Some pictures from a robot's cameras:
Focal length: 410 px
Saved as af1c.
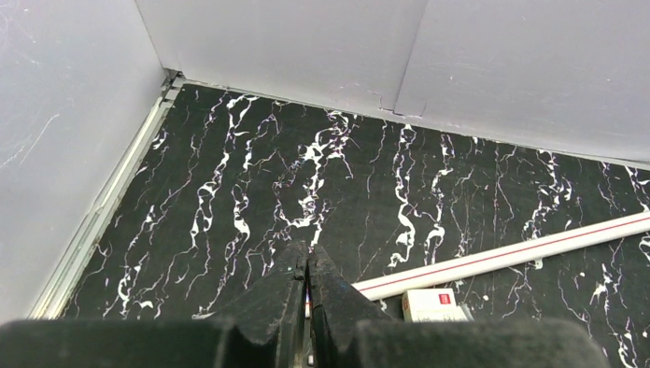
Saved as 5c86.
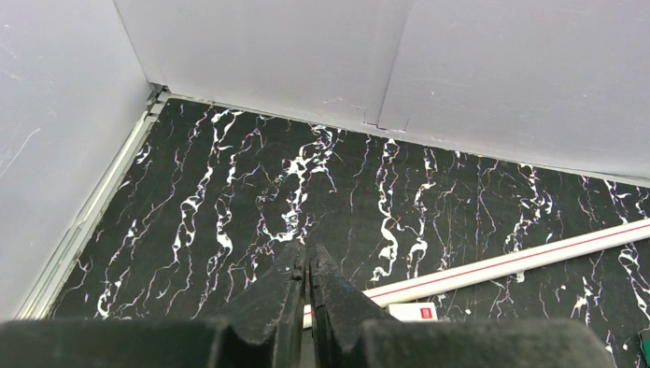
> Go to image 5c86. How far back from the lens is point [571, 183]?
approximately 61.8 centimetres
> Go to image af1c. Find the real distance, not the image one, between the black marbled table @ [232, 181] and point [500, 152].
approximately 40.2 centimetres
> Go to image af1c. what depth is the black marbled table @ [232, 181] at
approximately 57.1 centimetres
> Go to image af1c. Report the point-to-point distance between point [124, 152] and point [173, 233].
approximately 19.7 centimetres
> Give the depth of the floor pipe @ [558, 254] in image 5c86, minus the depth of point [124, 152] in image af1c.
-10.6 centimetres
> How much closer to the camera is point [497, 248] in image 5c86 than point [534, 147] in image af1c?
8.3 centimetres
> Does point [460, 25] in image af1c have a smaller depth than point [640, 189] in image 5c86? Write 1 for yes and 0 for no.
1
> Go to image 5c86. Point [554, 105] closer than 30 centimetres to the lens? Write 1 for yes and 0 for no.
0
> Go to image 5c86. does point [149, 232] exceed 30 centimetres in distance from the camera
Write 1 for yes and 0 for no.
1
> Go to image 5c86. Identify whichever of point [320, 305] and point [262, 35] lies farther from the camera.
point [262, 35]
